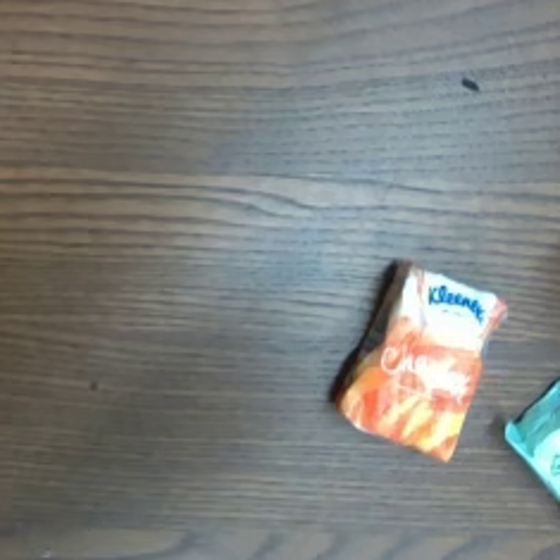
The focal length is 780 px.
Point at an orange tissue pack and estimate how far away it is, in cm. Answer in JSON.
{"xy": [418, 361], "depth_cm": 32.5}
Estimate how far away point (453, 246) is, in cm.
35.7
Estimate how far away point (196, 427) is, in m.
0.35
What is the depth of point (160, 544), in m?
0.35
